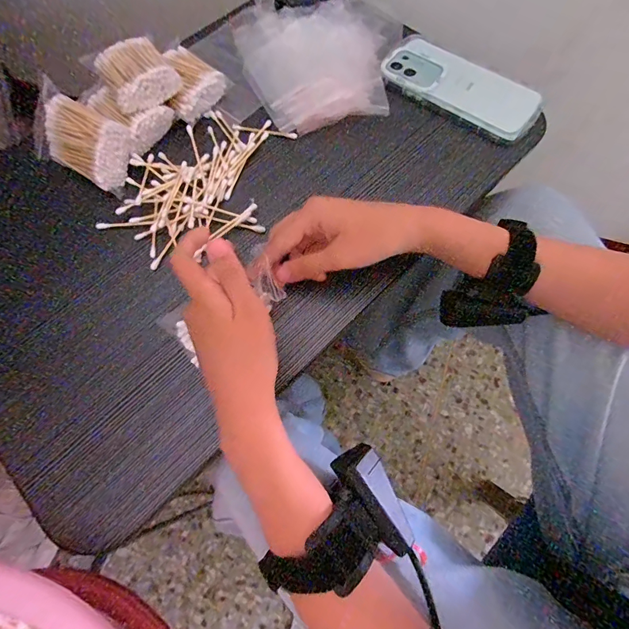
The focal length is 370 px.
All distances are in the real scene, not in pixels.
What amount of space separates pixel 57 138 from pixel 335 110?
0.266 m

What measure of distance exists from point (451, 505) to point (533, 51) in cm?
74.6

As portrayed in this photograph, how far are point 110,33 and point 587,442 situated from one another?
0.810m

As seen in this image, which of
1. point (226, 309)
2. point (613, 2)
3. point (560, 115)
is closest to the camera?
point (226, 309)

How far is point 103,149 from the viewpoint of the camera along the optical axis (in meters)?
0.332

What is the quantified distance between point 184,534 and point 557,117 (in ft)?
3.145

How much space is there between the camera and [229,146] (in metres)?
0.380

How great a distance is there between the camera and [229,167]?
0.364 metres

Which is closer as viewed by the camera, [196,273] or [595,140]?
[196,273]

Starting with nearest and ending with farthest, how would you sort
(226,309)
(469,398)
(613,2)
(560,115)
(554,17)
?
(226,309), (613,2), (554,17), (560,115), (469,398)

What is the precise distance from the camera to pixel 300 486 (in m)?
0.233

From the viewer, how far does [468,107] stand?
38.1 cm

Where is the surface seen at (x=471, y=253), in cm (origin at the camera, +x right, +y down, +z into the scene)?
(12.1, -4.7, 28.6)

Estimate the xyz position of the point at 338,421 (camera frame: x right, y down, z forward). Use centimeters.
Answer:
(5.0, 21.7, 75.9)

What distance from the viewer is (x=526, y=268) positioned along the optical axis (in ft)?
0.958

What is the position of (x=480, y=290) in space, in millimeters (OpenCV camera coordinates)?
(142, -20, 318)

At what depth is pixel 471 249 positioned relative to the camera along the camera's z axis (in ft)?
0.931

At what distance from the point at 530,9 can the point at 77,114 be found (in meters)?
0.543

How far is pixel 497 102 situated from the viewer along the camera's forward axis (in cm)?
38.2

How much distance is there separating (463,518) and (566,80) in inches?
28.85

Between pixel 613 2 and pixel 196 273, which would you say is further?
pixel 613 2

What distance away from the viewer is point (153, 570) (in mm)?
665

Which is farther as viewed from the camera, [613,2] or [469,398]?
[469,398]
